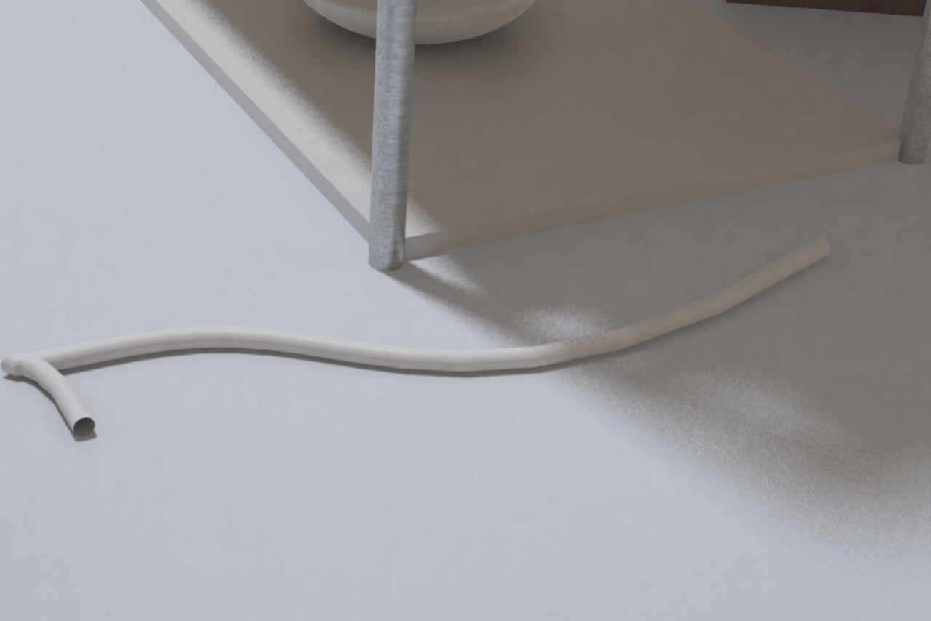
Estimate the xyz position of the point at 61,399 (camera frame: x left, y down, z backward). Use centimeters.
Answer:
(11.3, 2.5, -47.0)

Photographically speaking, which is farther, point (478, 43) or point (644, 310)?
point (478, 43)

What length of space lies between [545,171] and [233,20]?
18.0cm

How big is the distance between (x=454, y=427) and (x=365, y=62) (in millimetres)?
247

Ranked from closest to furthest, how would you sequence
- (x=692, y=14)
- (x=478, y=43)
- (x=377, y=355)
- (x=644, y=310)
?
(x=377, y=355), (x=644, y=310), (x=478, y=43), (x=692, y=14)

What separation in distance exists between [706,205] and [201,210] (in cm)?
18.0

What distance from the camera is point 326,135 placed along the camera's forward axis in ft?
2.037

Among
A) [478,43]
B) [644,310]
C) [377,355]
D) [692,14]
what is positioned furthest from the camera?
[692,14]

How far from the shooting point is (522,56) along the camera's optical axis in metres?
0.698

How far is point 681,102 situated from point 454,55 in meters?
0.097

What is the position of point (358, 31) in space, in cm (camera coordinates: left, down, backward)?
(4.3, -11.4, -68.6)

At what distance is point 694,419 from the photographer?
19.28 inches

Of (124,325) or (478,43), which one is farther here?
(478,43)

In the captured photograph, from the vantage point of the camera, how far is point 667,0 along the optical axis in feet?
2.513

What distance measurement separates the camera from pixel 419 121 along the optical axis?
2.089 feet

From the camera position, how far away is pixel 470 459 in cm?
46.6

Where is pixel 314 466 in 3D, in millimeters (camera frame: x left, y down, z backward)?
(41, 42, -459)

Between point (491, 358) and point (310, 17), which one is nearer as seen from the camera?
point (491, 358)

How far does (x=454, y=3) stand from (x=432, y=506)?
34.2 centimetres

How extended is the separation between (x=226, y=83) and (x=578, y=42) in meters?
0.152

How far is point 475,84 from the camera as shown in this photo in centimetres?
67.0

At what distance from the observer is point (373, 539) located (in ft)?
1.421

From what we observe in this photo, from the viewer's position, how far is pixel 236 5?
728 millimetres
